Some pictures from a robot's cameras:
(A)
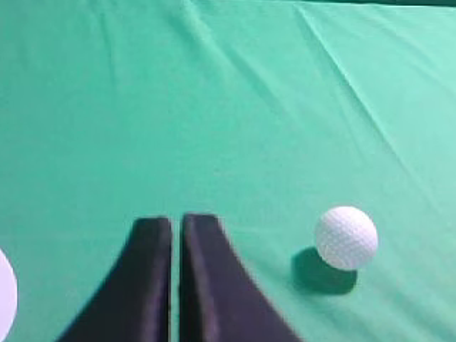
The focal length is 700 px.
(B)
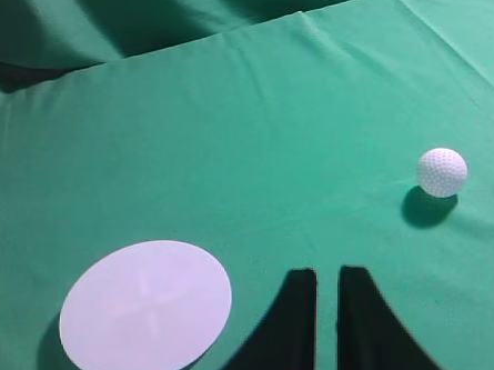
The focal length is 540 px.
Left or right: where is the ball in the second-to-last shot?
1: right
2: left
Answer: 1
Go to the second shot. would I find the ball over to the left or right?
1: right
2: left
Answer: 1
